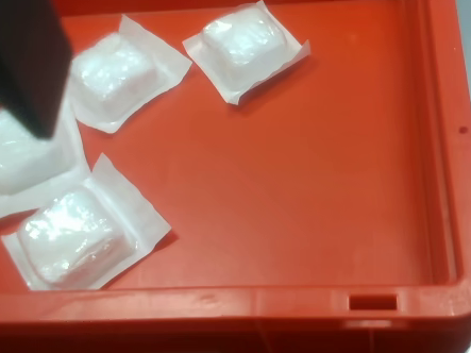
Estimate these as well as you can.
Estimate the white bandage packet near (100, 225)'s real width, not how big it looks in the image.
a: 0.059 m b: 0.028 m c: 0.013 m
a

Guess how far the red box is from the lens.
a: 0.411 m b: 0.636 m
a

